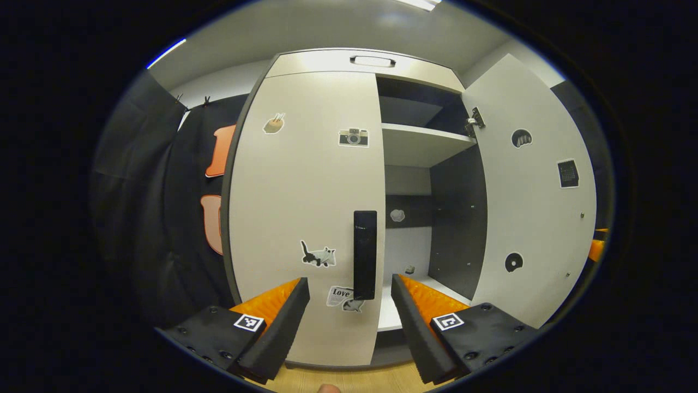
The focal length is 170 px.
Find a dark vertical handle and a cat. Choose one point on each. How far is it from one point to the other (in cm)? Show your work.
Dark vertical handle: at (364, 216), depth ≈ 21.7 cm
Cat: at (320, 257), depth ≈ 24.4 cm
Gap across the image ≈ 9.6 cm
Depth gap = 24.4 - 21.7 = 2.7 cm
Total distance = √(gap across the image² + depth gap²) = √(9.6² + 2.7²) = 10.0 cm
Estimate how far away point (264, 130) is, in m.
0.260
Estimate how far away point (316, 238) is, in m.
0.246
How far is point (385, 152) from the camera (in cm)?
44.0
